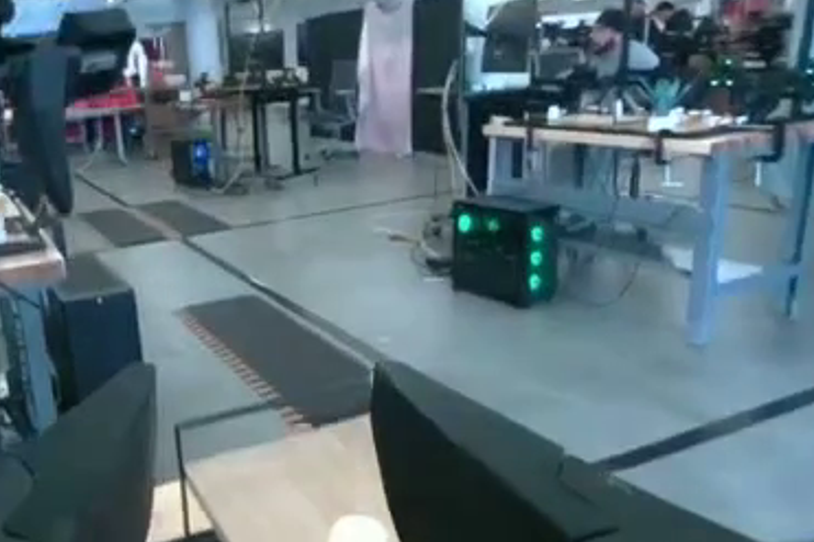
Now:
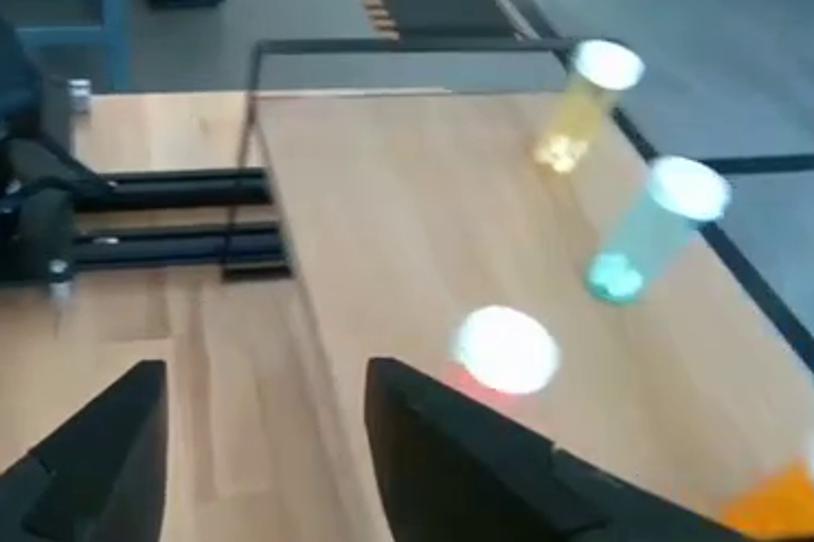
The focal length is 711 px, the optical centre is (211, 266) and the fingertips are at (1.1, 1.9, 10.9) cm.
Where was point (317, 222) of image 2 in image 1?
[247, 527]
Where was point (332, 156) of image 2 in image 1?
[247, 485]
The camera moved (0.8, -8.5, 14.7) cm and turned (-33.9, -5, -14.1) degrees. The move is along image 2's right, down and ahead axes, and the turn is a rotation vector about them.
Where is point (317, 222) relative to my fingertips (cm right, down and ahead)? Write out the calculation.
Match in image 1: (247, 527)
Lens distortion: small
With the camera's turn undone = (247, 527) rotated by (33.9, 5, 14.1) degrees = (297, 105)
Shift in y = 105 - 222 = -117 px
Pixels from centre = 105 - 266 = -161 px
Depth = (focal length * move down - pixels from centre * move ahead) / shift = (711 * (-8.5) - (-161) * 14.7) / (-117) = (-6043.5 - (-2366.7)) / (-117) = -3676.8 / (-117) = 31.4 cm
Right of the camera = (x - centre x) * depth / focal length = (317 - 211) * 31.4 / 711 = 4.7 cm
Down from the camera = (y - centre y) * depth / focal length = (222 - 266) * 31.4 / 711 = -1.9 cm
Offset = (right, down, depth) - fingertips = (4.7, -1.9, 31.4) - (1.1, 1.9, 10.9) = (3.6, -3.8, 20.5) cm
Between the fingers? no
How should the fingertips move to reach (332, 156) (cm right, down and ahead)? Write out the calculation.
Match in image 1: (247, 485)
Lens distortion: small
With the camera's turn undone = (247, 485) rotated by (33.9, 5, 14.1) degrees = (309, 66)
Shift in y = 66 - 156 = -90 px
Pixels from centre = 66 - 266 = -200 px
Depth = (focal length * move down - pixels from centre * move ahead) / shift = (711 * (-8.5) - (-200) * 14.7) / (-90) = (-6043.5 - (-2940)) / (-90) = -3103.5 / (-90) = 34.5 cm
Right of the camera = (x - centre x) * depth / focal length = (332 - 211) * 34.5 / 711 = 5.9 cm
Down from the camera = (y - centre y) * depth / focal length = (156 - 266) * 34.5 / 711 = -5.3 cm
Offset = (right, down, depth) - fingertips = (5.9, -5.3, 34.5) - (1.1, 1.9, 10.9) = (4.8, -7.2, 23.6) cm
Between the fingers? no
